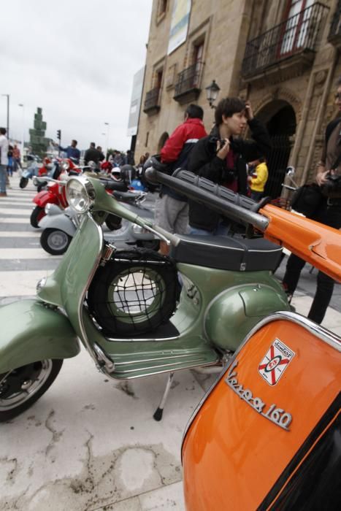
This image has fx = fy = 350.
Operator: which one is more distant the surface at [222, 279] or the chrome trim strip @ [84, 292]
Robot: surface at [222, 279]
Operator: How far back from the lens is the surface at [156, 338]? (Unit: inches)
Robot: 67.0
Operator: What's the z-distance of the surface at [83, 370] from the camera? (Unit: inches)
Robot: 74.6
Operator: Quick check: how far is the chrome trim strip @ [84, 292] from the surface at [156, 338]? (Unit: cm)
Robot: 43.8
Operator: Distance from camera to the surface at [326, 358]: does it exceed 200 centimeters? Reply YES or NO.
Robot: NO
